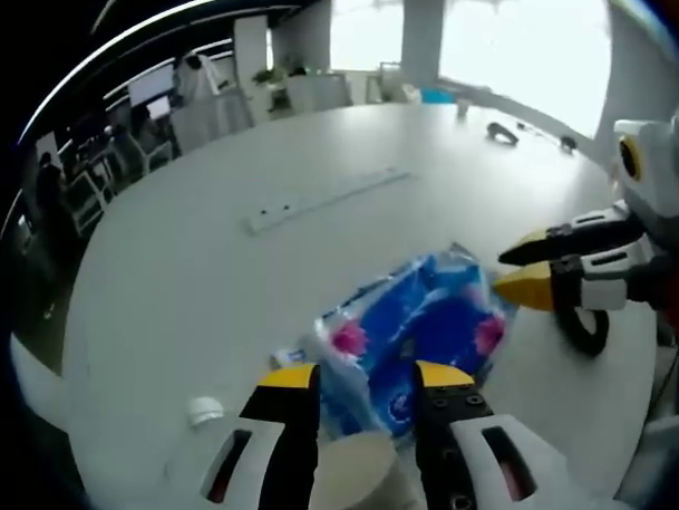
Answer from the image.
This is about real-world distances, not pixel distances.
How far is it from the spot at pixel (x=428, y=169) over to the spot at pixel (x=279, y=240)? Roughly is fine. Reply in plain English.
The distance from the spot at pixel (x=428, y=169) to the spot at pixel (x=279, y=240) is 31 centimetres.
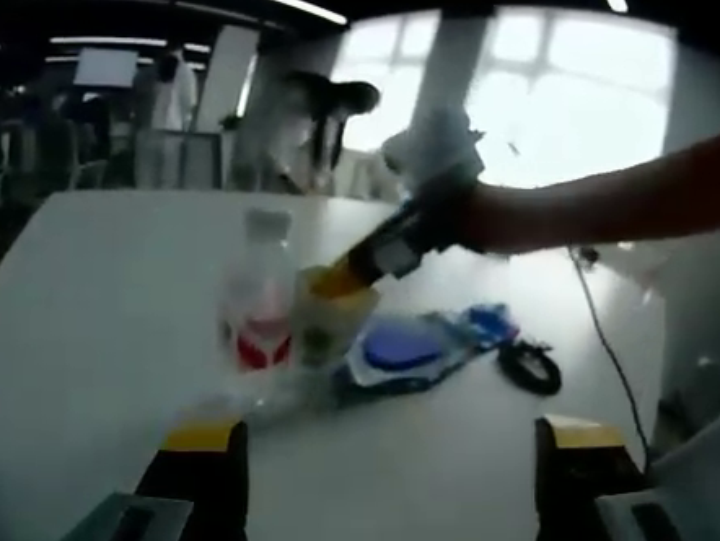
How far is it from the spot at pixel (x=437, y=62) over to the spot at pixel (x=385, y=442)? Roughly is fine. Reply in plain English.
The distance from the spot at pixel (x=437, y=62) to the spot at pixel (x=385, y=442) is 352 centimetres.
